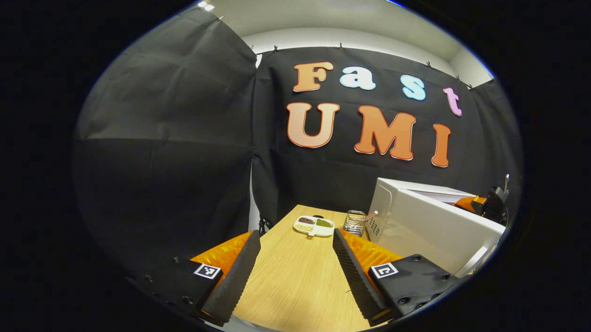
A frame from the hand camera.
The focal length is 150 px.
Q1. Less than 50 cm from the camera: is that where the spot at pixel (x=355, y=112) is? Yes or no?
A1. no

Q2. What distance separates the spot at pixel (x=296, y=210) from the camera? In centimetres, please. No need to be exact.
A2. 78

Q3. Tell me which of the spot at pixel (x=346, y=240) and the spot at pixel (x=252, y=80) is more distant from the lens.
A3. spot at pixel (x=252, y=80)

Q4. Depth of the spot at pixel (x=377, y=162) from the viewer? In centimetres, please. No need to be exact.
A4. 78

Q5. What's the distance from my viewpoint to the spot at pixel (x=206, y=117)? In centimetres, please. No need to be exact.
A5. 62

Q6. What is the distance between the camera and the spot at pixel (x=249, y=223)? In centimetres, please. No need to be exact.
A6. 106

